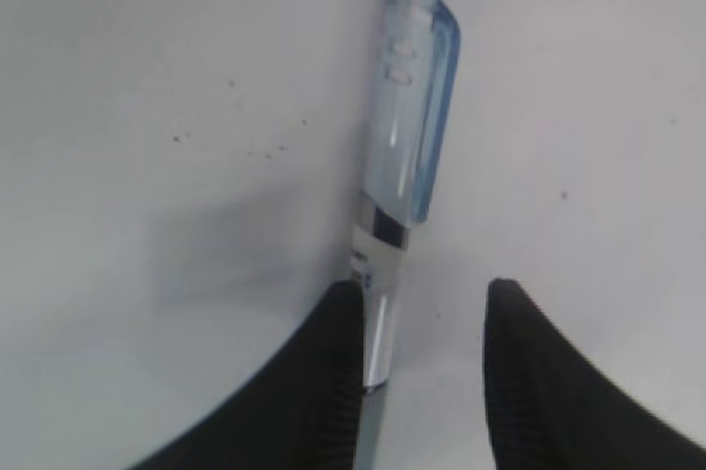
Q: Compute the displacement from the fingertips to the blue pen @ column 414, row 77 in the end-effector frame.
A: 2 mm left, 45 mm up and 14 mm forward.
